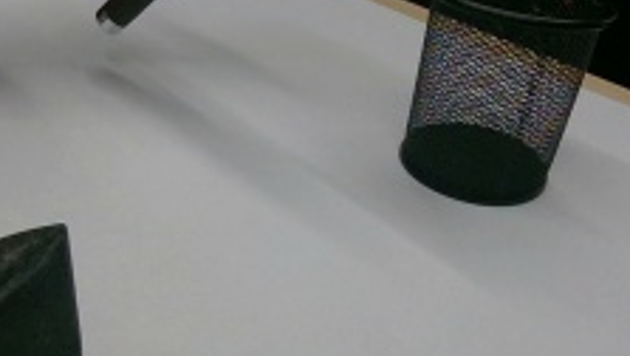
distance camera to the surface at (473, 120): 12 in
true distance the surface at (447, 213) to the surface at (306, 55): 8 in
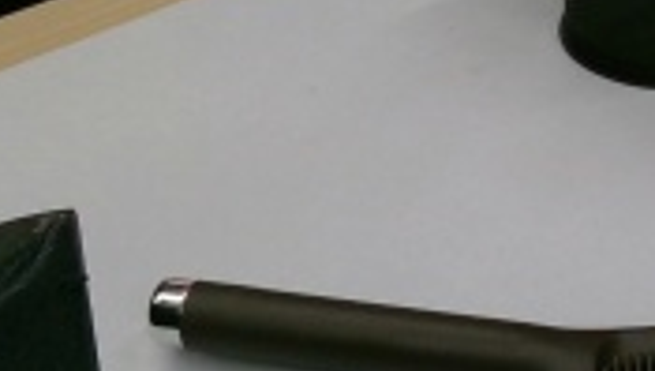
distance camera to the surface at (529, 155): 11 in
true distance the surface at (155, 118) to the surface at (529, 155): 6 in
